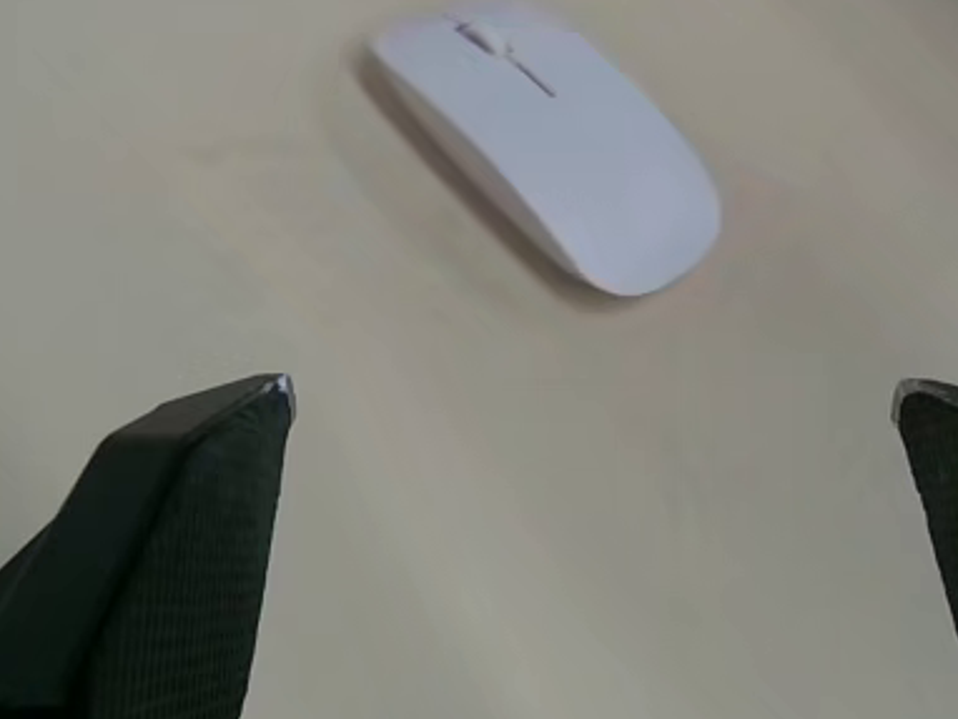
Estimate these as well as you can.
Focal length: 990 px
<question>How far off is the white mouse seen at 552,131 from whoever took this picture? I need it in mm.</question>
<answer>273 mm</answer>
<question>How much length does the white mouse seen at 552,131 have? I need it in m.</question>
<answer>0.108 m</answer>
